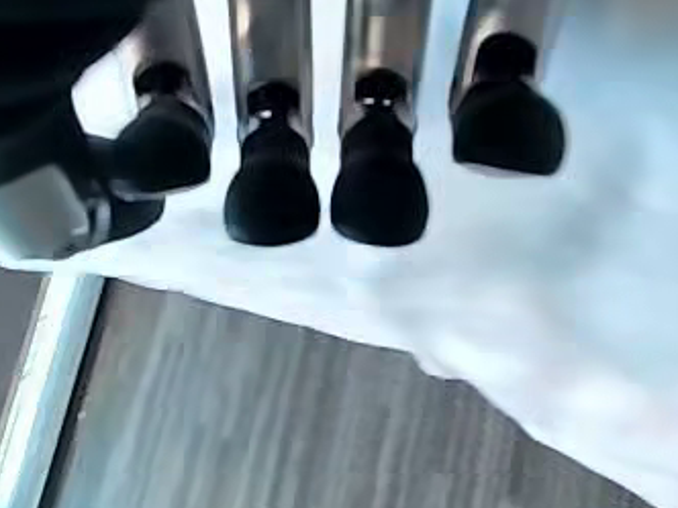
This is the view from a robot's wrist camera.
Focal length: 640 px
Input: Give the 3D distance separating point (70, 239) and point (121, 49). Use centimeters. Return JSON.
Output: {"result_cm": 3.8}
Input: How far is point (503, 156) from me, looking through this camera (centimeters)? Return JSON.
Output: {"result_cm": 11.3}
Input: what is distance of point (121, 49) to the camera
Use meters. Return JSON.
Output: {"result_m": 0.113}
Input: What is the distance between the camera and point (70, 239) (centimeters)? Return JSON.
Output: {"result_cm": 9.9}
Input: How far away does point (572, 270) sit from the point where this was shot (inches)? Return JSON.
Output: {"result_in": 9.2}
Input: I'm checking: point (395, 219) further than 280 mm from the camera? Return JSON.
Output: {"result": false}
